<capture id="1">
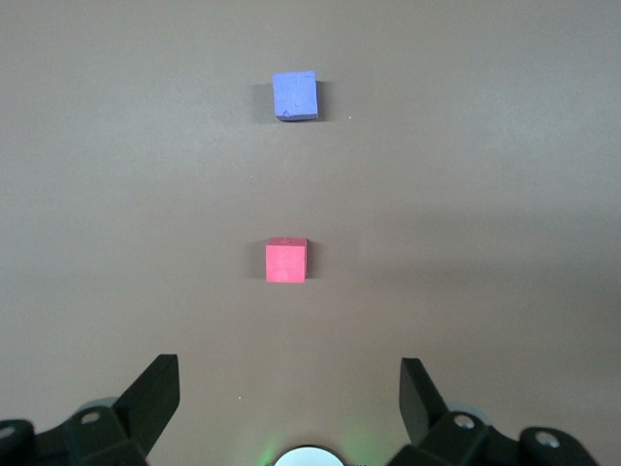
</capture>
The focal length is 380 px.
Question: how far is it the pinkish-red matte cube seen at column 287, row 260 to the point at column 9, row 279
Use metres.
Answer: 0.509 m

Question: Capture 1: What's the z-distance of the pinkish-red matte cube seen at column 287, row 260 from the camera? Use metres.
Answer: 0.580 m

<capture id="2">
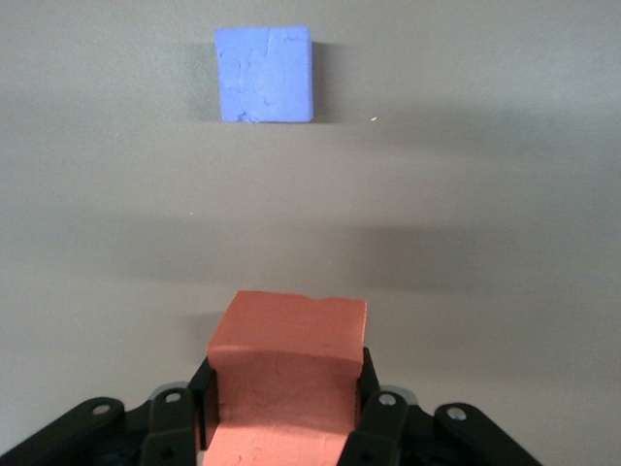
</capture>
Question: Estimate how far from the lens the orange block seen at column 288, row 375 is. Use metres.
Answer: 0.145 m

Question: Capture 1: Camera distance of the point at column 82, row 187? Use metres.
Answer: 0.628 m

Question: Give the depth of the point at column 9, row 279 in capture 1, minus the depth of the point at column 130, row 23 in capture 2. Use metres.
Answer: 0.366 m

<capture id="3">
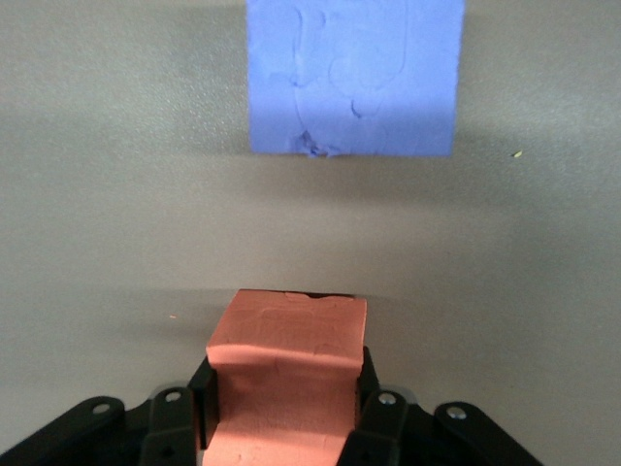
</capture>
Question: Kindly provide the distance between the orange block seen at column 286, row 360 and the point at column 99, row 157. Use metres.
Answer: 0.125 m

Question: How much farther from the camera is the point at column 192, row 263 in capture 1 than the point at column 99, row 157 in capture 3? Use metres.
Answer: 0.475 m

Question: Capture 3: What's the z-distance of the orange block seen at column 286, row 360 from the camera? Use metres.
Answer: 0.136 m

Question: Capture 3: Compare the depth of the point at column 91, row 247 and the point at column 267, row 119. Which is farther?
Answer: the point at column 91, row 247

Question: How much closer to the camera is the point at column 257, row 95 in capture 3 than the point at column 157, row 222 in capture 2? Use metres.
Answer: 0.244 m

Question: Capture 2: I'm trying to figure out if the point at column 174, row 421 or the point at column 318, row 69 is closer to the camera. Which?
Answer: the point at column 174, row 421

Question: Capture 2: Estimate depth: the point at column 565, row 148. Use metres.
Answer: 0.313 m

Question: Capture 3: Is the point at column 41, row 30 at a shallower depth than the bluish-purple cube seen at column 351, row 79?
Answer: no

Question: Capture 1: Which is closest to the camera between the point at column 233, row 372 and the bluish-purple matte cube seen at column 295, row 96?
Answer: the bluish-purple matte cube seen at column 295, row 96

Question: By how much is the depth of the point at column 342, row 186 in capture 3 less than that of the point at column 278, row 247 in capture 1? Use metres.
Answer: 0.402 m

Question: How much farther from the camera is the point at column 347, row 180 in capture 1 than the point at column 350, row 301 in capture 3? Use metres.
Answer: 0.431 m

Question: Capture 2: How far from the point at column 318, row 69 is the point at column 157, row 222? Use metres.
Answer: 0.201 m

